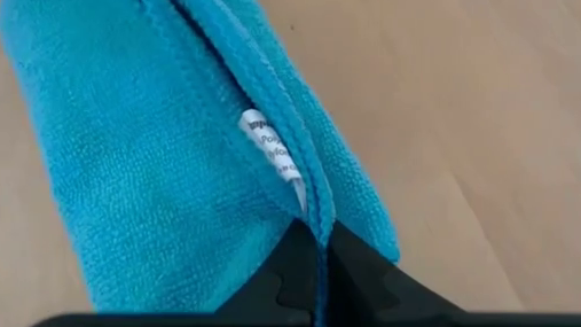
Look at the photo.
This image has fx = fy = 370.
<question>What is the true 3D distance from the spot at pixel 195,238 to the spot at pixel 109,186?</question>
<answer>3.9 centimetres.</answer>
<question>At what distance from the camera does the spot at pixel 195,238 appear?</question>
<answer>11.9 centimetres.</answer>
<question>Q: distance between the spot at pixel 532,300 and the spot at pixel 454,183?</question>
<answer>4.9 centimetres.</answer>
